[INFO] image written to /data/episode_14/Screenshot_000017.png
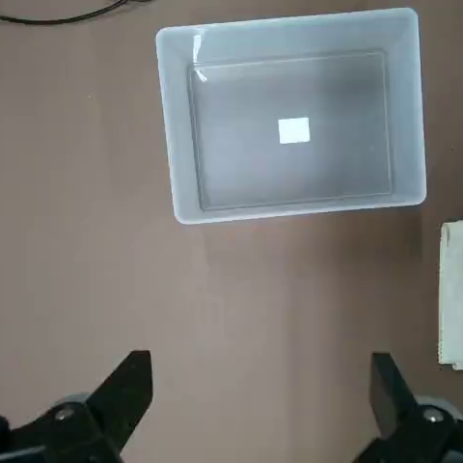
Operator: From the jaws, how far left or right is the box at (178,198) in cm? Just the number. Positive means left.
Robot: 13.3
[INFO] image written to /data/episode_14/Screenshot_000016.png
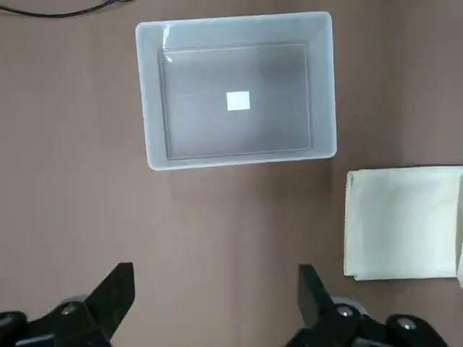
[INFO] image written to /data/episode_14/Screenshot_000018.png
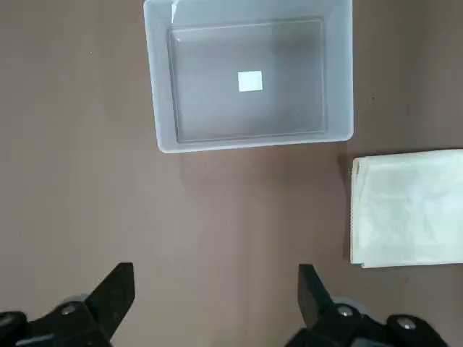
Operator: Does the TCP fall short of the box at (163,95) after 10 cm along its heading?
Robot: Yes
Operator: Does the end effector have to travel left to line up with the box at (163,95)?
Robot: Yes
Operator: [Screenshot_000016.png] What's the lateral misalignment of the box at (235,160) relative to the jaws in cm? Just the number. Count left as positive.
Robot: -0.8
